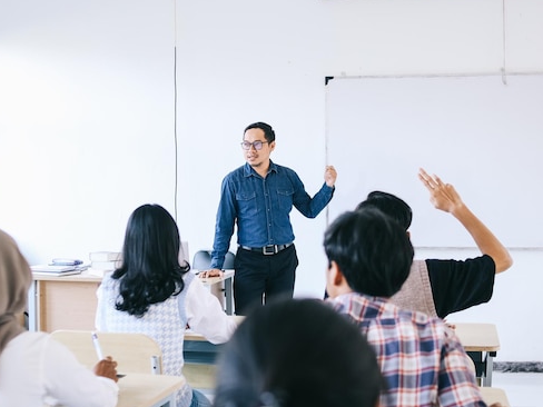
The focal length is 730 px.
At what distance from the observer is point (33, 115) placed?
563 centimetres

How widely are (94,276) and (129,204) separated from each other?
1132 mm

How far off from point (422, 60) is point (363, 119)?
57cm

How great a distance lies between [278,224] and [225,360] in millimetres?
3794

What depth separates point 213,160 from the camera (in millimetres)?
5342

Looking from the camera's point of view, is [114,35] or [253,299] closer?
[253,299]

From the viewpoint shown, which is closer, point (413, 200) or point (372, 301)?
point (372, 301)

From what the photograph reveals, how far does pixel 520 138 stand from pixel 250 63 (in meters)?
1.93

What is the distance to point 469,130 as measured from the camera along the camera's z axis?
5010mm

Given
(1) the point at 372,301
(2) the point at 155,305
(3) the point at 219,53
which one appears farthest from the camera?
(3) the point at 219,53

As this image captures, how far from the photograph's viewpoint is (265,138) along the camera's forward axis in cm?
447

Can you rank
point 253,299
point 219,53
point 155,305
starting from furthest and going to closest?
point 219,53 > point 253,299 > point 155,305

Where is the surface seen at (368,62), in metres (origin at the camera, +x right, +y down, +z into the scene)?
(0.68, -0.98, 5.12)

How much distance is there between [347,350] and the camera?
69cm

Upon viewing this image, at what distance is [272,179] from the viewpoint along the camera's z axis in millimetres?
4542

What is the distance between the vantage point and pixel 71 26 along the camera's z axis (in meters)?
5.55

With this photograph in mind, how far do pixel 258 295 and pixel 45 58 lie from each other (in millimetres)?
2661

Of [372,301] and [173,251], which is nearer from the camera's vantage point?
[372,301]

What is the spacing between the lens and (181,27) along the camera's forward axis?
17.6 feet

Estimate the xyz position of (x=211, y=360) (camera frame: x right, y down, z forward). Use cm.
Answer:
(-26, 69, 318)

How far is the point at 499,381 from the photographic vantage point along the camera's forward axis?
4802mm

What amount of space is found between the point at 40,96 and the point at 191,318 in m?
3.54

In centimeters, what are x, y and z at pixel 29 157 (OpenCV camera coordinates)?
(-189, -36, 563)
